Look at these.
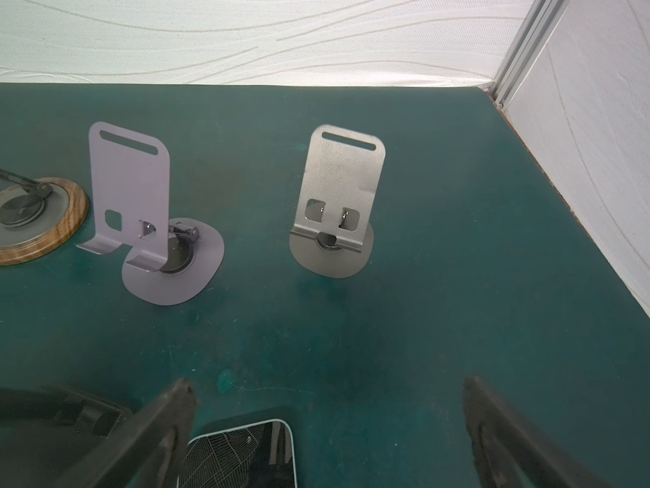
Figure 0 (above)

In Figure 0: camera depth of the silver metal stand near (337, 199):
0.216 m
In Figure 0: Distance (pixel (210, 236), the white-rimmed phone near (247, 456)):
0.176 m
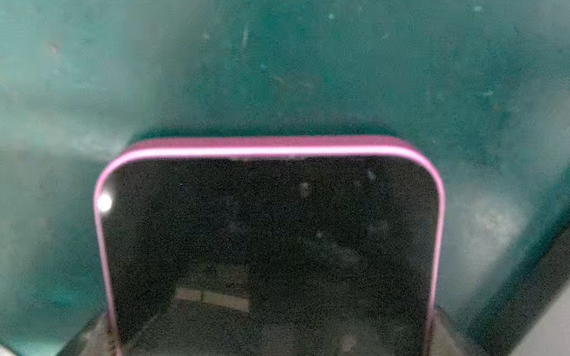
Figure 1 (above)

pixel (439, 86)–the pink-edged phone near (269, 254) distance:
0.051 m
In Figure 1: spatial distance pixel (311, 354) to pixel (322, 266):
0.023 m
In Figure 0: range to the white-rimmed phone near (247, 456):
0.186 m
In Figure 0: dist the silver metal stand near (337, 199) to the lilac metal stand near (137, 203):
0.142 m
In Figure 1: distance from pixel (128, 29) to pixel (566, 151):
0.100 m
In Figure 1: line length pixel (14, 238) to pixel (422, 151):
0.101 m
